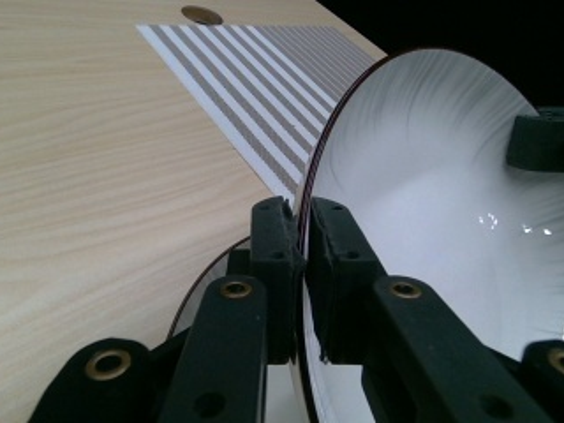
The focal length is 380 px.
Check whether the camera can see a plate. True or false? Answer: true
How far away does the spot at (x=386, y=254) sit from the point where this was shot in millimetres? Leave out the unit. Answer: 151
